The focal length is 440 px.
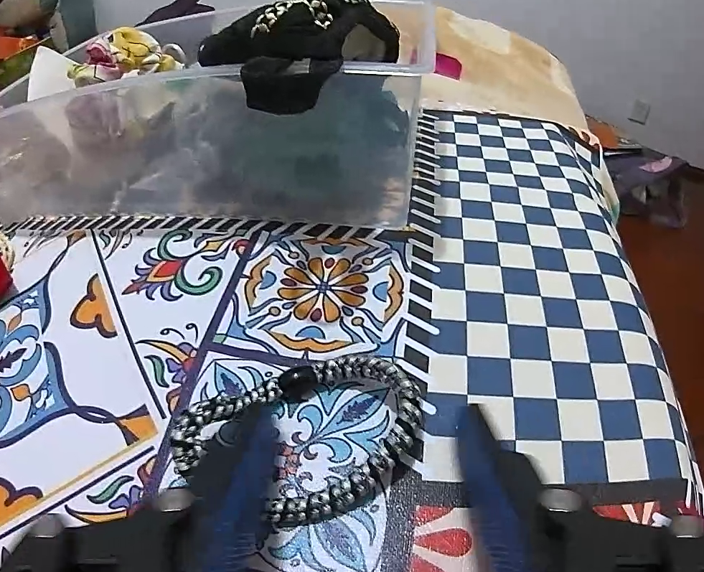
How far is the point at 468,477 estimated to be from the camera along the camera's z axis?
0.105m

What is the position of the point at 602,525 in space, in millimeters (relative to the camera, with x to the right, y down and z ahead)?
(46, 43, 63)

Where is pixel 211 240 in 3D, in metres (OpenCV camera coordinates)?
(-0.062, -0.021, 0.189)

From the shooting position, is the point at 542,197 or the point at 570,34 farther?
the point at 570,34

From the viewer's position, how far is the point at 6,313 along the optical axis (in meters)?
0.164

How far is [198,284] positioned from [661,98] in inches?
75.42

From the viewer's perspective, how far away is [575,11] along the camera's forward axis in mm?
1212

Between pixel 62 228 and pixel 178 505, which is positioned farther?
pixel 62 228

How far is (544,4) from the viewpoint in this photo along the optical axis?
122.1 centimetres

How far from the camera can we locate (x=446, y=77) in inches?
25.17

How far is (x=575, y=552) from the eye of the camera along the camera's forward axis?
0.057 m

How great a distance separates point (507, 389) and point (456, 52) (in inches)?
28.31

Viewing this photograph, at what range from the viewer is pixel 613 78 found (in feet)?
4.437

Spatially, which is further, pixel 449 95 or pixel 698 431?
pixel 698 431

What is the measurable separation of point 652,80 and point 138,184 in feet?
6.118

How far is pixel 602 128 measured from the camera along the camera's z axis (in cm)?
131.2

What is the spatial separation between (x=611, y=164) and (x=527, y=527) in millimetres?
1462

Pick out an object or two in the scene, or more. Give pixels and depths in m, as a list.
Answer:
- black bag (302, 33): 0.131 m
